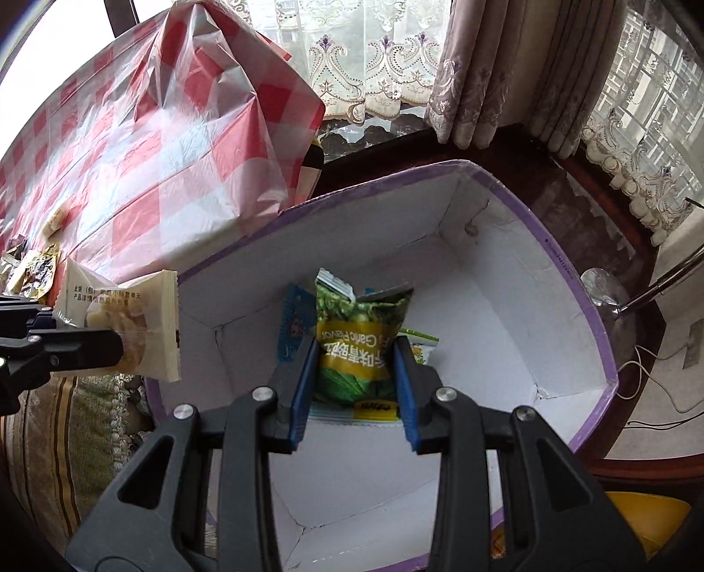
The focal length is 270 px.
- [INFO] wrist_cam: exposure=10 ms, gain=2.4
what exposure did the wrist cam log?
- The logged exposure was 10 ms.
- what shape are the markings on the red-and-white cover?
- Squares, in a check pattern
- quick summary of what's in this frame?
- A gripper holds a green snack packet over a white box with purple edging, beside a surface draped in a red-and-white checked cover and some lace curtains.
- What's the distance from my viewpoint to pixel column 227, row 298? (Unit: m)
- About 0.228 metres
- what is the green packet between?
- It's between the two blue-tipped jaws of the gripper.
